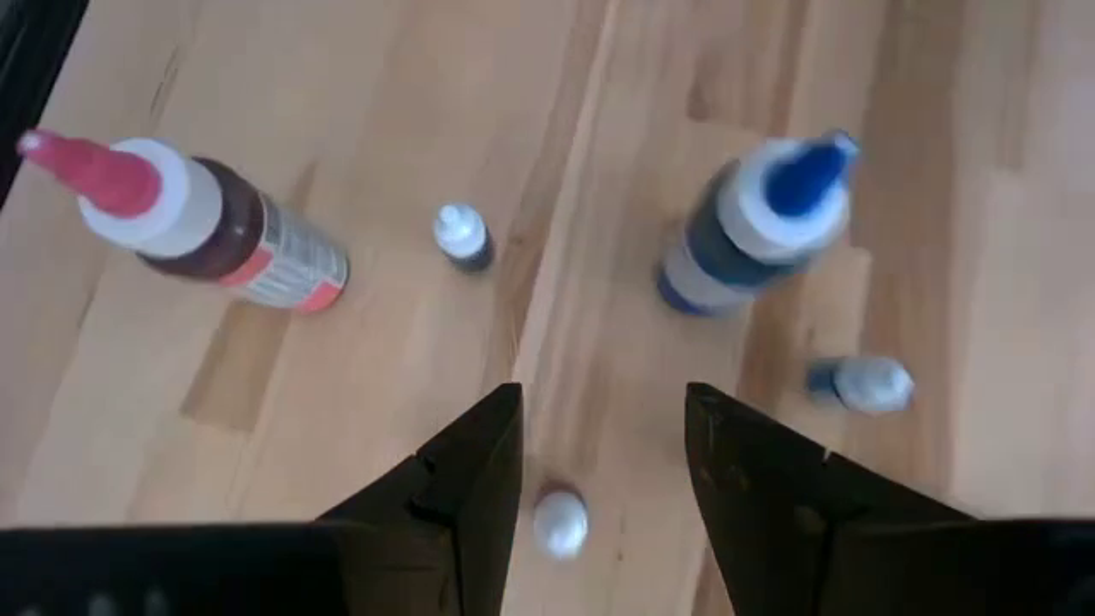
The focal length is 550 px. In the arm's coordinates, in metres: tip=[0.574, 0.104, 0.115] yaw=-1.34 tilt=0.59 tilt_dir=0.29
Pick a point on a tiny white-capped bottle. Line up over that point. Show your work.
Tiny white-capped bottle: pixel (560, 521)
Going straight down, the gripper lands at: (594, 419)
Error right in the image ≈ -0.013 m
Error up in the image ≈ -0.033 m
Image right, in the arm's axes = (cos(yaw), sin(yaw)) = (cos(-1.34), sin(-1.34)) = (0.229, -0.973)
Image up, in the arm's axes = (-sin(yaw), cos(yaw)) = (0.973, 0.229)
Move = error right · image right + error up · image up = -0.013 · (0.229, -0.973) + (-0.033) · (0.973, 0.229) = (-0.035, 0.005) m
Goal = tip + move = (0.574, 0.104) + (-0.035, 0.005) = (0.539, 0.109) m
Length of the move = √((-0.035)² + 0.005²) = 0.035 m
Lined up before the move (within 0.02 m)? 0.035 ≥ 0.02, so no
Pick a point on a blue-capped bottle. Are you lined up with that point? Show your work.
Blue-capped bottle: pixel (751, 223)
Going straight down, the gripper lands at: (594, 419)
Error right in the image ≈ 0.035 m
Error up in the image ≈ 0.044 m
Image right, in the arm's axes = (cos(yaw), sin(yaw)) = (cos(-1.34), sin(-1.34)) = (0.229, -0.973)
Image up, in the arm's axes = (-sin(yaw), cos(yaw)) = (0.973, 0.229)
Move = error right · image right + error up · image up = 0.035 · (0.229, -0.973) + 0.044 · (0.973, 0.229) = (0.051, -0.024) m
Goal = tip + move = (0.574, 0.104) + (0.051, -0.024) = (0.625, 0.080) m
Length of the move = √(0.051² + (-0.024)²) = 0.056 m
Lined up (within 0.02 m)? 0.056 ≥ 0.02, so no
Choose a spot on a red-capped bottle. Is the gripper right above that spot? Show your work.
Red-capped bottle: pixel (189, 216)
Going straight down, the gripper lands at: (594, 419)
Error right in the image ≈ -0.103 m
Error up in the image ≈ 0.046 m
Image right, in the arm's axes = (cos(yaw), sin(yaw)) = (cos(-1.34), sin(-1.34)) = (0.229, -0.973)
Image up, in the arm's axes = (-sin(yaw), cos(yaw)) = (0.973, 0.229)
Move = error right · image right + error up · image up = -0.103 · (0.229, -0.973) + 0.046 · (0.973, 0.229) = (0.021, 0.111) m
Goal = tip + move = (0.574, 0.104) + (0.021, 0.111) = (0.595, 0.215) m
Length of the move = √(0.021² + 0.111²) = 0.113 m
Lined up (within 0.02 m)? 0.113 ≥ 0.02, so no
